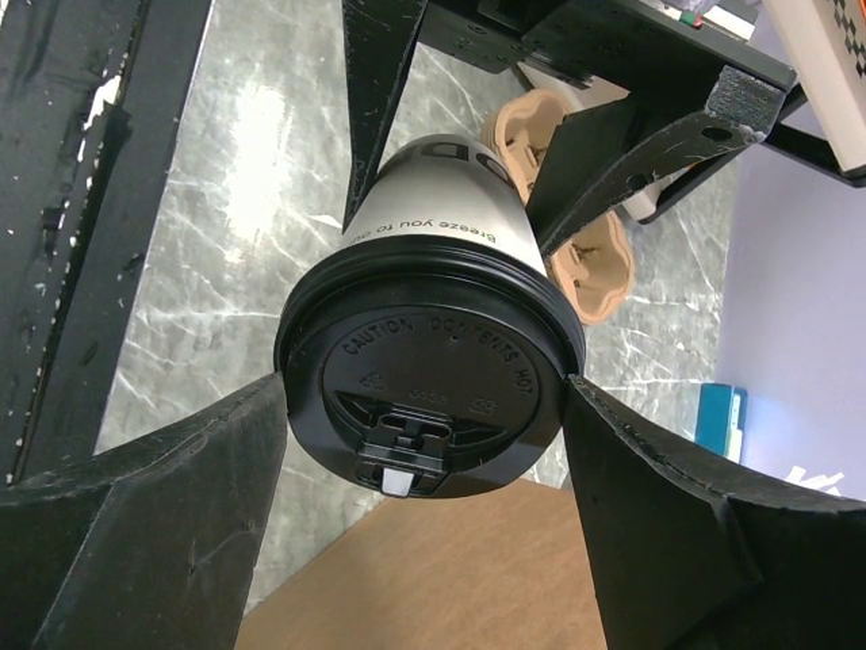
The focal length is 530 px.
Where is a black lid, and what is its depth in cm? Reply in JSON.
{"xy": [425, 352], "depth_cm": 13.2}
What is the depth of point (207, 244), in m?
0.367
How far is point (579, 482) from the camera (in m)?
0.130
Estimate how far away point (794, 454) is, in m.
0.660
